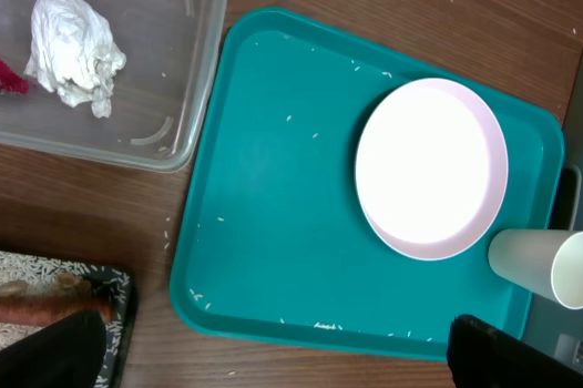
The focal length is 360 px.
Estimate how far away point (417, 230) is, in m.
0.386
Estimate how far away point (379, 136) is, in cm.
36.4
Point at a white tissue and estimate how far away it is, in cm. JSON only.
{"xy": [75, 61], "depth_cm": 25.7}
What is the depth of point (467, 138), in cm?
39.0
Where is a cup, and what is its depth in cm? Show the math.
Pixel: (554, 261)
Edges: (547, 297), (549, 231)
Apparent size = sqrt((549 - 547)**2 + (297 - 231)**2) = 66 px
Actual size ~ 6.6 cm
Depth = focal length * actual size / apparent size = 360 * 6.6 / 66 = 36.0 cm
